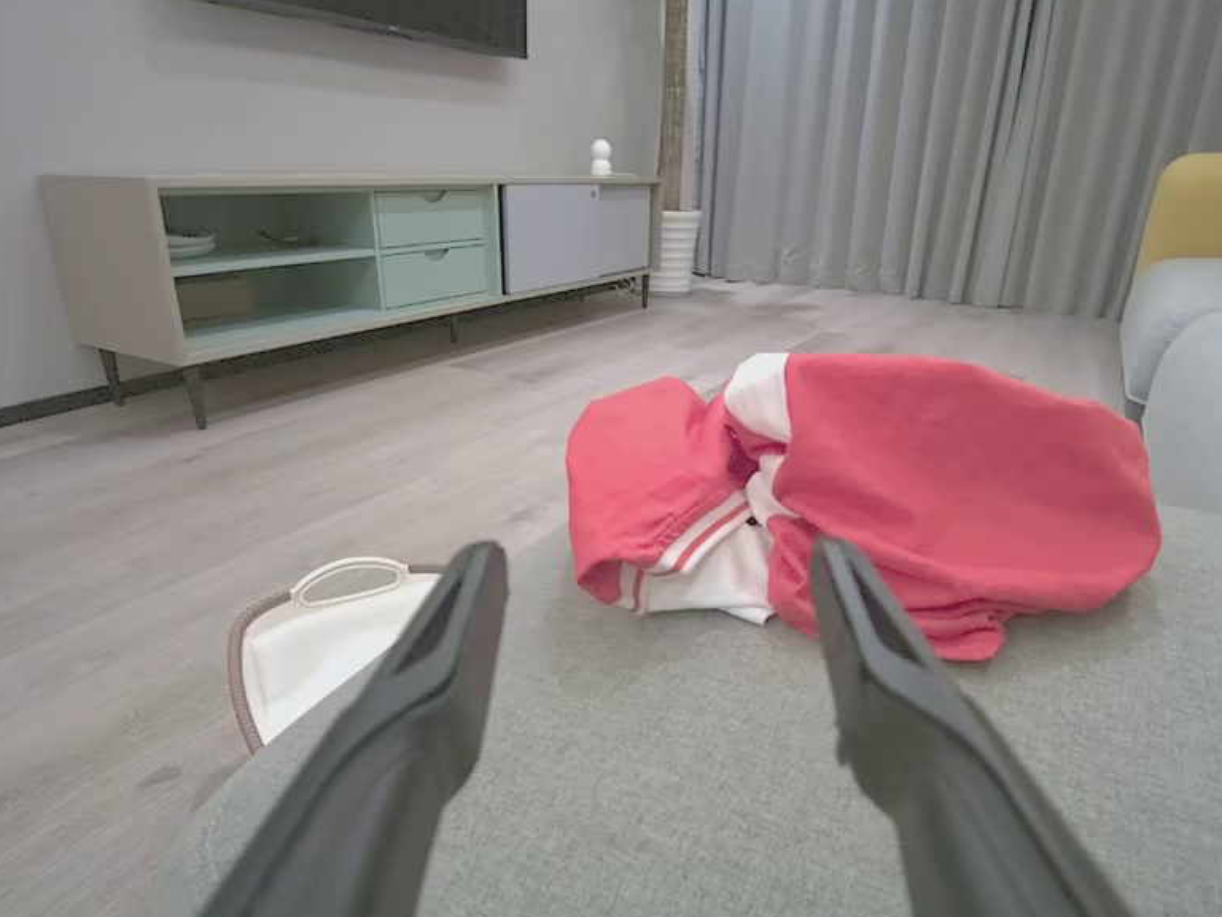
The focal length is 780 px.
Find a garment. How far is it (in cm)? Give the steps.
Location: (976, 473)
Edges: (569, 450), (1159, 542)
Apparent size = sqrt((1159 - 569)**2 + (542 - 450)**2) = 597 px
True size ~ 26.1 cm
Depth = focal length * true size / apparent size = 780 * 26.1 / 597 = 34.1 cm
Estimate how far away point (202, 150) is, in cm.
186.1
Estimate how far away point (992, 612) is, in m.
0.32
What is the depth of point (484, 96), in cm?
261.7
